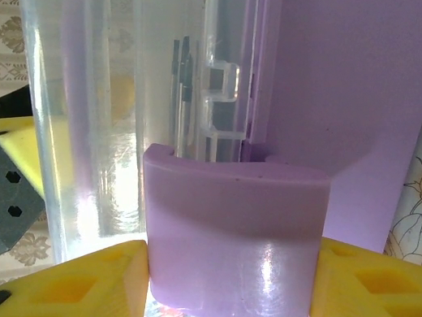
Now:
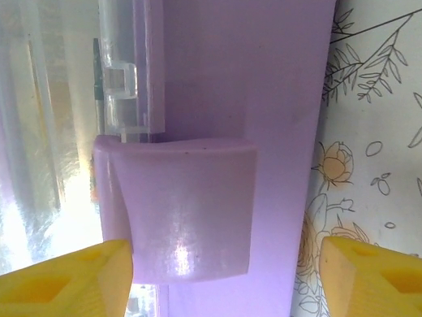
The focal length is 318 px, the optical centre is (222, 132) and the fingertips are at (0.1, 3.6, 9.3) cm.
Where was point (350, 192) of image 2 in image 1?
out of view
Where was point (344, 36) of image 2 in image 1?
out of view
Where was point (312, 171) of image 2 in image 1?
[404, 189]
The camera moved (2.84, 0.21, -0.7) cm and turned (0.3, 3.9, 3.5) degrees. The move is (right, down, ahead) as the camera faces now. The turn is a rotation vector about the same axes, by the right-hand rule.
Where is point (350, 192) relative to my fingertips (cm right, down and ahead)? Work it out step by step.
Match in image 1: out of view, so can't triangulate
Estimated depth ~ 12.6 cm
Right of the camera = (x - centre x) * depth / focal length = (350 - 222) * 12.6 / 318 = 5.1 cm
Down from the camera = (y - centre y) * depth / focal length = (192 - 132) * 12.6 / 318 = 2.4 cm
From the fingertips = (right, down, depth) - fingertips = (5.1, 2.4, 12.6) - (0.1, 3.6, 9.3) = (5.0, -1.2, 3.3) cm
Would closing now pinch that exact spot? no
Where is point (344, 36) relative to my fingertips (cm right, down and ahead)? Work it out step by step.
Match in image 1: out of view, so can't triangulate
Estimated depth ~ 12.2 cm
Right of the camera = (x - centre x) * depth / focal length = (344 - 222) * 12.2 / 318 = 4.7 cm
Down from the camera = (y - centre y) * depth / focal length = (36 - 132) * 12.2 / 318 = -3.7 cm
From the fingertips = (right, down, depth) - fingertips = (4.7, -3.7, 12.2) - (0.1, 3.6, 9.3) = (4.6, -7.3, 2.9) cm
Would closing now pinch that exact spot? no
